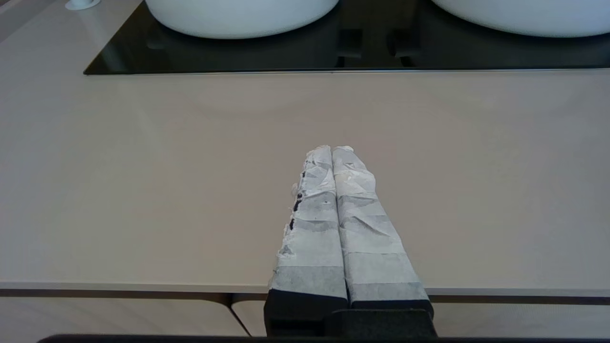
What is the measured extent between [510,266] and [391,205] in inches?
3.81

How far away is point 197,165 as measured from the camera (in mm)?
303

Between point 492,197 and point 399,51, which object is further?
point 399,51

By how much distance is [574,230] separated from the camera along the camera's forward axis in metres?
0.249

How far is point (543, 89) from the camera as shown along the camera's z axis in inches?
14.73

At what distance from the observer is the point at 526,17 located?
41.1 cm

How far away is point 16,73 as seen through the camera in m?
0.424

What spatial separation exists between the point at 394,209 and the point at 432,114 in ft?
0.485

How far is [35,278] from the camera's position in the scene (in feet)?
0.767

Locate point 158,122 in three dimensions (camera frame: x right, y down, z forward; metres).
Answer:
(-0.165, -0.061, 0.347)

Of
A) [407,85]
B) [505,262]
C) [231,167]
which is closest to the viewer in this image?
[505,262]

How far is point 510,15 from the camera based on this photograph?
0.415 m

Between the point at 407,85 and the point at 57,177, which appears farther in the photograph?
the point at 407,85

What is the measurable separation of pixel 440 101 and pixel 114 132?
0.375 m

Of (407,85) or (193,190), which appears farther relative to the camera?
(407,85)

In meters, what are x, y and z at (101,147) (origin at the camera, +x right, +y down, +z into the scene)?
(-0.215, -0.029, 0.324)

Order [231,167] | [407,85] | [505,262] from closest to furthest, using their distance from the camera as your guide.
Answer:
[505,262] < [231,167] < [407,85]

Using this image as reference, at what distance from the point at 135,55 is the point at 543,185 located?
523mm

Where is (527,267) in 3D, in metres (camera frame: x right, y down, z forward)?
(0.165, 0.068, 0.228)

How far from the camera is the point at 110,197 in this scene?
28.2 centimetres

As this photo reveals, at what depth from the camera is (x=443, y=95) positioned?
1.222ft

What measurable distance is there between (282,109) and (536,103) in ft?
0.974

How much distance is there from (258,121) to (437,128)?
196mm
